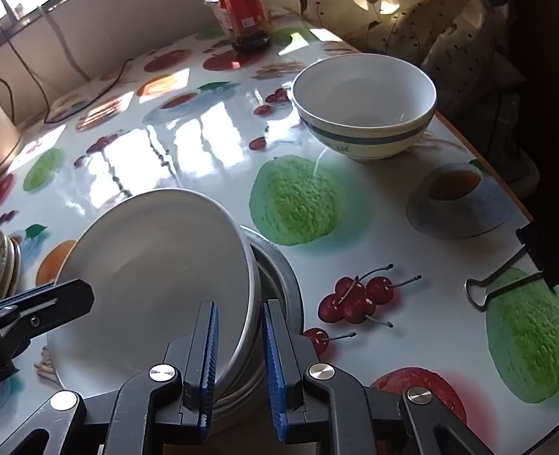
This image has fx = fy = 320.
Depth estimate for point column 494, row 311, please. Report lengths in mm. Roughly is fine. Write numbers in words.
one hundred sixty-three millimetres

Ranking point column 484, row 65 and point column 365, row 172 by distance from the camera, which comes out farther?
point column 484, row 65

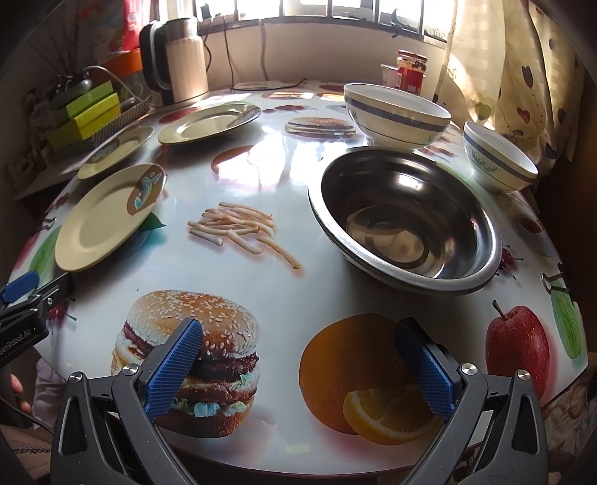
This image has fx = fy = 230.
Depth estimate for point column 278, row 135, please. Report lengths in mm. Roughly is fine. Write numbers in words.
two hundred fifty-five millimetres

Ranking point column 366, row 144 and point column 306, row 379 by distance from the camera, which comes out farther?
point column 366, row 144

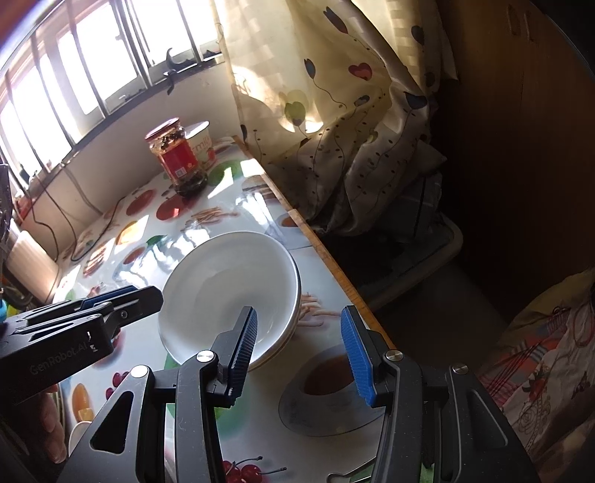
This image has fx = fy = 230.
Depth estimate for point column 352, row 182, please. Report lengths in mm. Roughly is fine. Write numbers in words.
four hundred twenty-two millimetres

Ranking point column 325, row 199 and point column 266, row 194 by distance from the camera, which comes out farther?
point column 325, row 199

